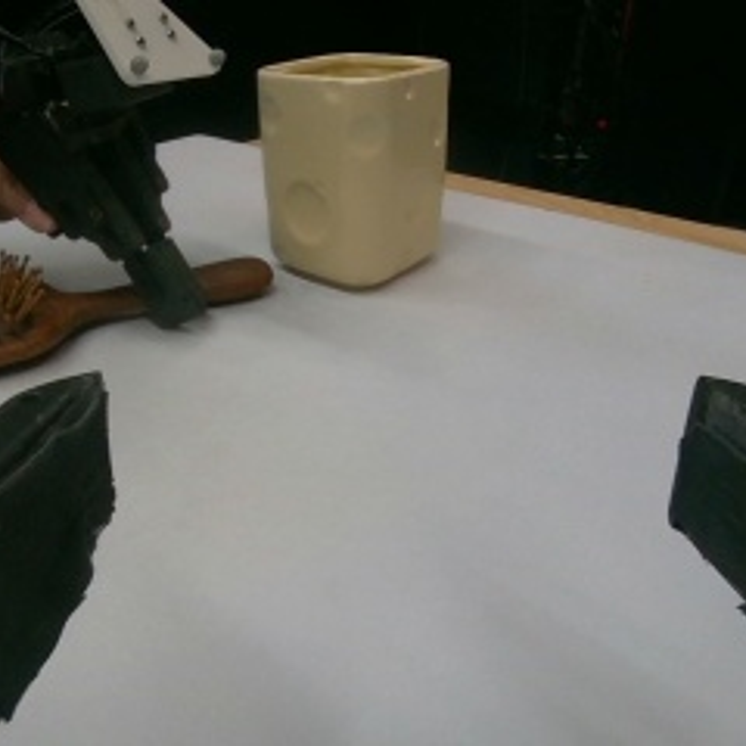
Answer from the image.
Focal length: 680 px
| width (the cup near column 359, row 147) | 9.7 centimeters. |
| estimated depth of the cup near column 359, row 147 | 32.4 centimeters. |
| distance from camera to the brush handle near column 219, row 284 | 35.5 centimeters. |
